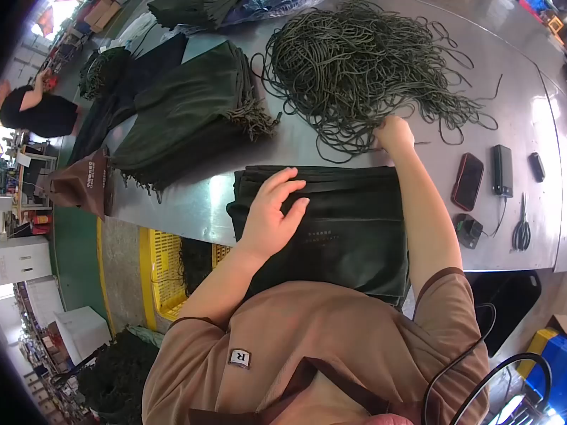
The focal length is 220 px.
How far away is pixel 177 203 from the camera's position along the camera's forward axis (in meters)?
0.575

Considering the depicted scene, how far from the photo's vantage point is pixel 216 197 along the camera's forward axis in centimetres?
56.0

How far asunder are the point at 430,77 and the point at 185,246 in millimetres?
1388

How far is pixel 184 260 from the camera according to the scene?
1.209 metres

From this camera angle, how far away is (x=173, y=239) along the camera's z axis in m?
1.141

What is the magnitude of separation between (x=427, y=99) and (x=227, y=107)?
0.503m

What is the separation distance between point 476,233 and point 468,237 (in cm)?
2.8

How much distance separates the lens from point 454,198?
0.426 metres

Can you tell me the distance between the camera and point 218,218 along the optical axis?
557 mm

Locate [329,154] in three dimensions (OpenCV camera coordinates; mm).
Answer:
(108, -138, 499)

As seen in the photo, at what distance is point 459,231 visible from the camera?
1.330 ft

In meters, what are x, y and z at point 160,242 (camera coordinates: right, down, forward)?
(-0.662, 0.159, 1.021)

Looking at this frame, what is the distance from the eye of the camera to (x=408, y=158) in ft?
1.107

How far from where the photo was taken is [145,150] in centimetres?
41.3

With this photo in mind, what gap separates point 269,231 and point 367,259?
0.243 metres

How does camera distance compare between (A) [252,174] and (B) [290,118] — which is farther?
(B) [290,118]

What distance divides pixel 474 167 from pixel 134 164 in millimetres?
866

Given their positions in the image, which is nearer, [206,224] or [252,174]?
[252,174]

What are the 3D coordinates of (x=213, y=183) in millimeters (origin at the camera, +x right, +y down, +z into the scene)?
(-191, -77, 567)

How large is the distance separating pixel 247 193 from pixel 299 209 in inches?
5.36
